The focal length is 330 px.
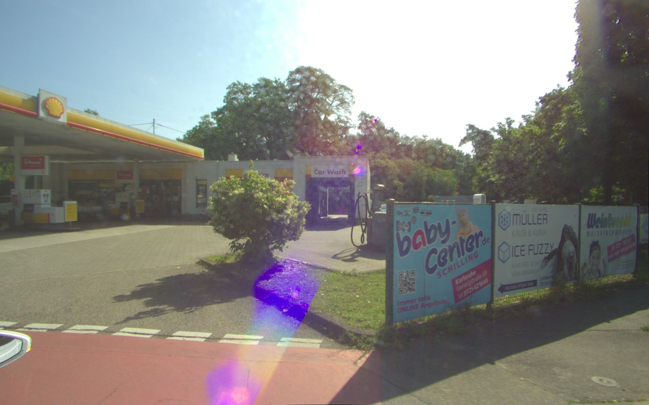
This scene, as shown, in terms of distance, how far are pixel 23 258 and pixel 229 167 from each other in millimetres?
17115

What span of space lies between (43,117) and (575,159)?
21579 mm

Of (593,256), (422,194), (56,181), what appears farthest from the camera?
(422,194)

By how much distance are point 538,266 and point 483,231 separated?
1.54 metres

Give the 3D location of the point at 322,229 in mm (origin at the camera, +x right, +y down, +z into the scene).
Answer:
(-138, 1158, 19000)

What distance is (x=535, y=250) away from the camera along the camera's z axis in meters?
5.39

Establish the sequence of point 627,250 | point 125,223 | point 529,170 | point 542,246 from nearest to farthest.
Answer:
point 542,246 → point 627,250 → point 125,223 → point 529,170

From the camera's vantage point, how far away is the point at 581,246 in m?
6.08

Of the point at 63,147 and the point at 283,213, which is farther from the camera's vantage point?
the point at 63,147

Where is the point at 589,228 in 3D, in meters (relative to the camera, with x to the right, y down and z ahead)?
(4.95, 0.36, 6.22)

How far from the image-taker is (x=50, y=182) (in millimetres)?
28544

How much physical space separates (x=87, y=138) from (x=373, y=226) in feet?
54.0

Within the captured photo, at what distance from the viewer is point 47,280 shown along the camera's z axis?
7.28 m

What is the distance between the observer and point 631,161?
11.2 metres

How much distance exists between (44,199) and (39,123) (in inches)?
178

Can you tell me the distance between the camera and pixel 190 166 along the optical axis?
87.2 ft

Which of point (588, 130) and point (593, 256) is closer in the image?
point (593, 256)

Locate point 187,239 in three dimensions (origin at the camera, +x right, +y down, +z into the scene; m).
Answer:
(-6.08, 1.30, 14.73)

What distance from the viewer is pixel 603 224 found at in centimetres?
649

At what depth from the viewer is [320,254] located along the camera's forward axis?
34.2ft

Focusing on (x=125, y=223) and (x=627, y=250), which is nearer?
(x=627, y=250)

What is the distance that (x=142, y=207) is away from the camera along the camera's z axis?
26374 mm

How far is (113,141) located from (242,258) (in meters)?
15.3
